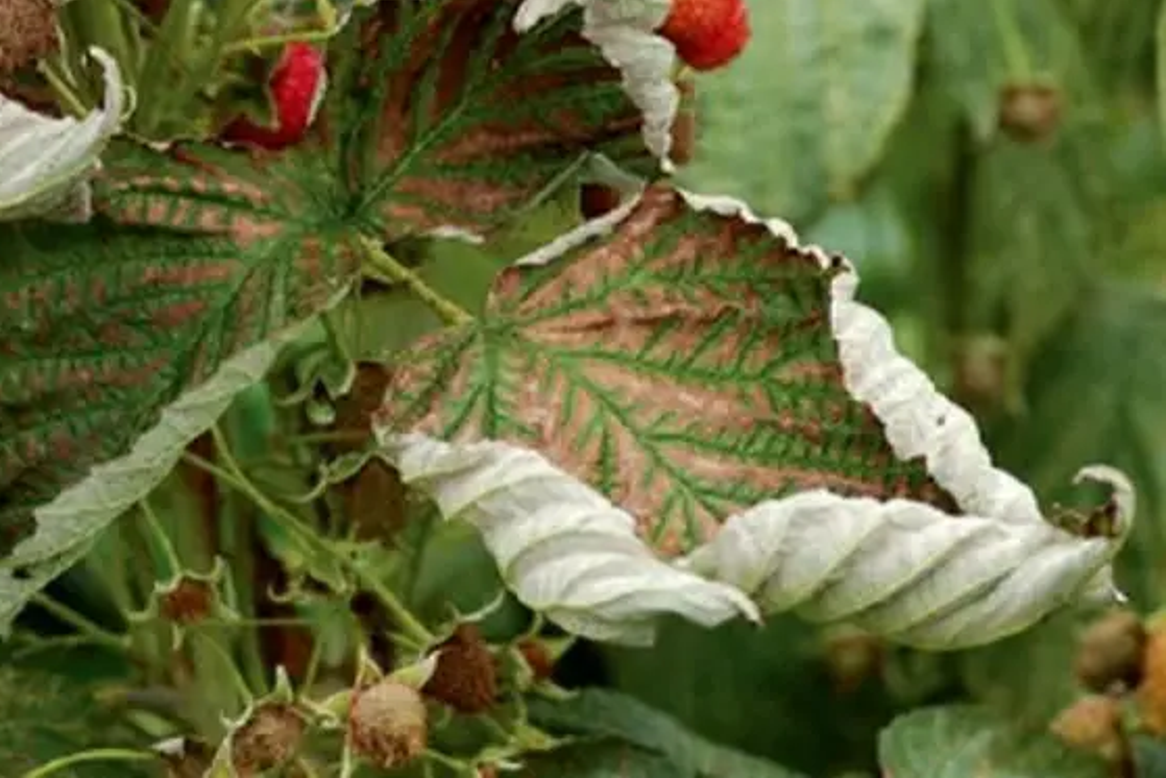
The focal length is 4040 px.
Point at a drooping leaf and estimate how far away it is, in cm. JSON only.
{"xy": [718, 443], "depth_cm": 55.6}
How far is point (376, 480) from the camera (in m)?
0.630
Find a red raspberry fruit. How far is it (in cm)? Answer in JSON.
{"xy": [706, 9], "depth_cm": 57.7}
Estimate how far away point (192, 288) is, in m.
0.571
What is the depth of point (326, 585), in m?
0.645
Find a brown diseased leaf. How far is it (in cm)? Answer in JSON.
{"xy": [662, 374], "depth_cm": 56.5}
